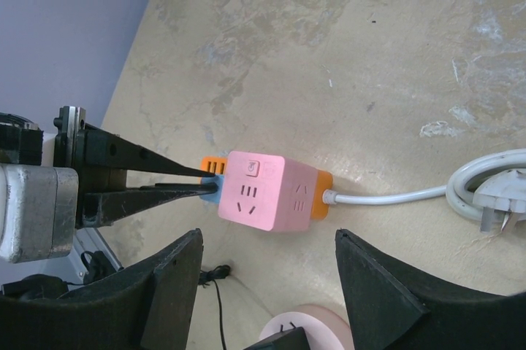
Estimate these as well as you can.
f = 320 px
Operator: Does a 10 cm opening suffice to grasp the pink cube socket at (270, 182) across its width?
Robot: Yes
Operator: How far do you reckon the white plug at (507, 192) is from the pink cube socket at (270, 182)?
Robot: Close to 16.0 cm.
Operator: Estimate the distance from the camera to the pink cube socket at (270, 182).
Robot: Somewhere near 24.8 cm.
